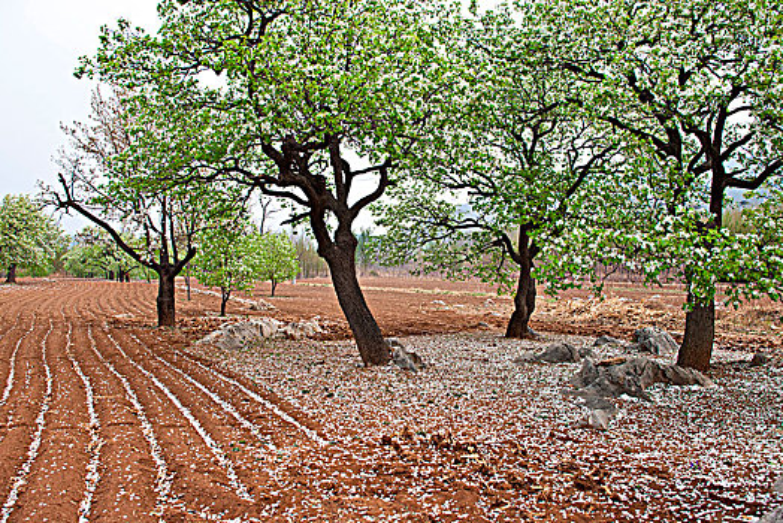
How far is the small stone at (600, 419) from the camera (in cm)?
657.0
